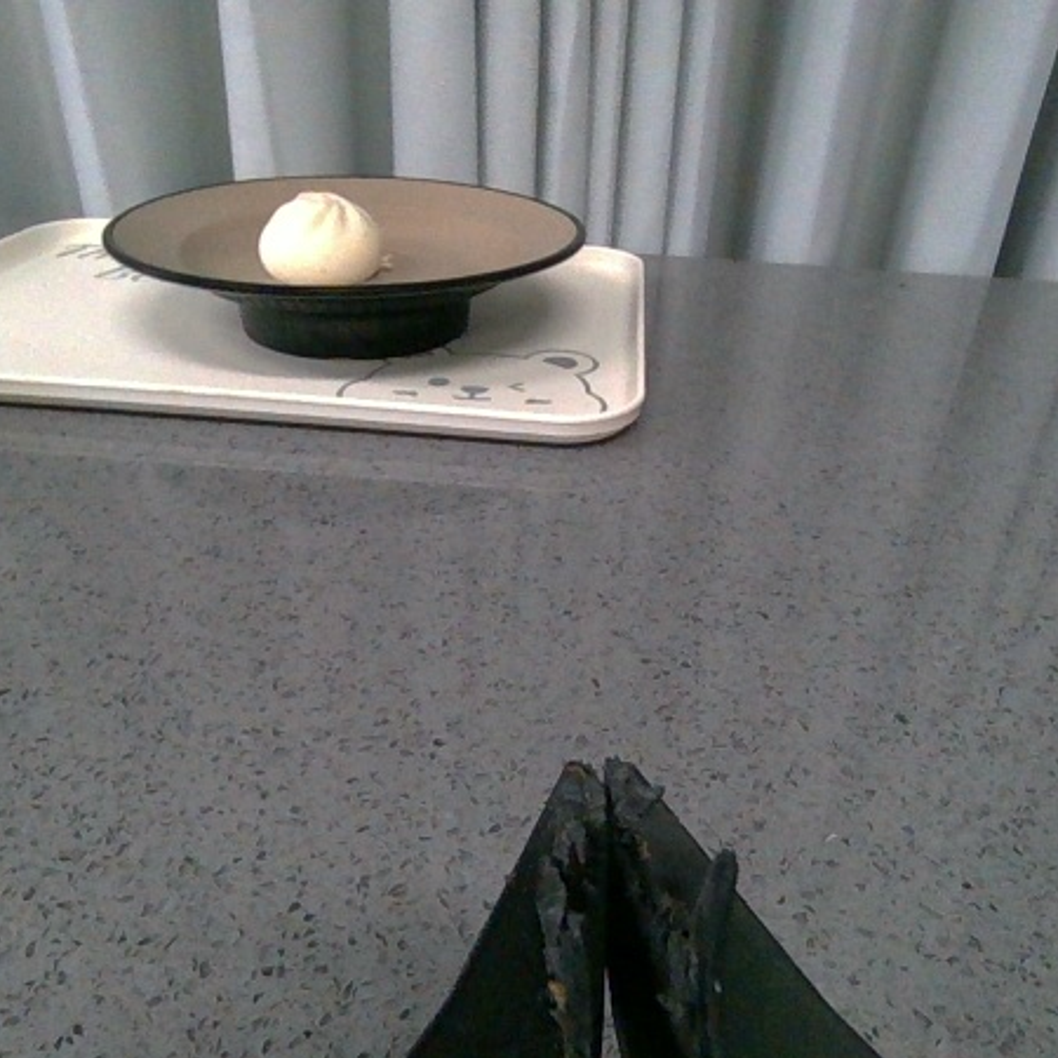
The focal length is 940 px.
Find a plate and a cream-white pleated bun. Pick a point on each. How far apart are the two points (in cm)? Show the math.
Plate: at (457, 240), depth ≈ 50.0 cm
Cream-white pleated bun: at (320, 240), depth ≈ 42.8 cm
Offset in the image plane ≈ 6.4 cm
Depth offset = 50.0 - 42.8 = 7.2 cm
Total distance = √(offset in the image plane² + depth offset²) = √(6.4² + 7.2²) = 9.6 cm
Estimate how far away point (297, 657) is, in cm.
24.7
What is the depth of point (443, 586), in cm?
27.8
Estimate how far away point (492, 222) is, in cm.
50.3
